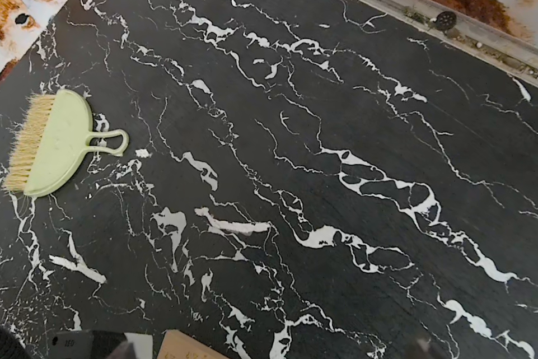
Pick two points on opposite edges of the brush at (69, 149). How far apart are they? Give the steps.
True size ≈ 9.6 cm
Endpoints: (59, 187), (83, 98)
Apparent size = √((83 − 59)² + (187 − 98)²) = 92 px
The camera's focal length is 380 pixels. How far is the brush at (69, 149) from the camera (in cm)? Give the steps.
Distance = focal length × true size ÷ apparent size = 380 × 9.6 ÷ 92 = 39.7 cm
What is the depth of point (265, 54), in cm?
36.5
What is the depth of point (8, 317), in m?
0.38
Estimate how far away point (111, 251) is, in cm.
36.0
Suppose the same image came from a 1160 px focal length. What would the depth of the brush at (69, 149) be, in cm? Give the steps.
Distance = focal length × true size ÷ apparent size = 1160 × 9.6 ÷ 92 = 121.0 cm
